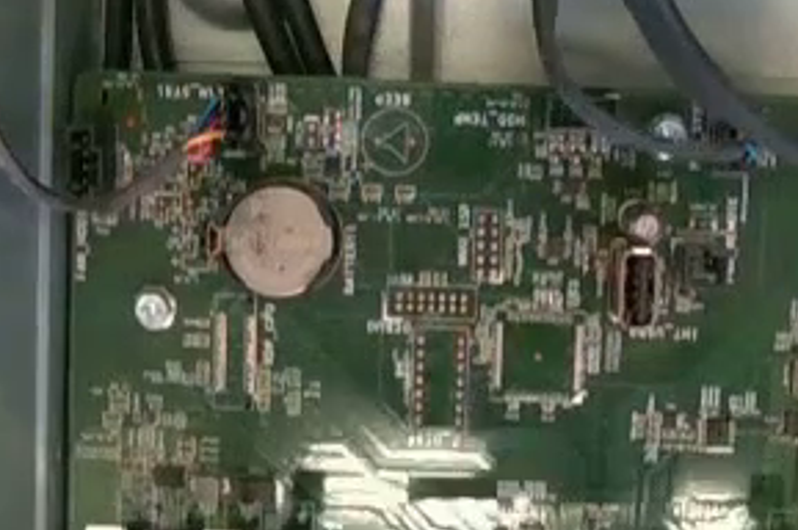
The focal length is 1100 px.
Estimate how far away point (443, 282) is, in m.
0.20
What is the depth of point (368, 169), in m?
0.20
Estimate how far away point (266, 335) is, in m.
0.21
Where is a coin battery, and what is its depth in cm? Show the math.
Pixel: (280, 238)
Edges: (239, 280), (317, 202)
Size in the image = sqrt((317 - 239)^2 + (280 - 202)^2) = 110 px
Physical size: about 2.0 cm
Distance = focal length * physical size / size in the image = 1100 * 2.0 / 110 = 20.0 cm
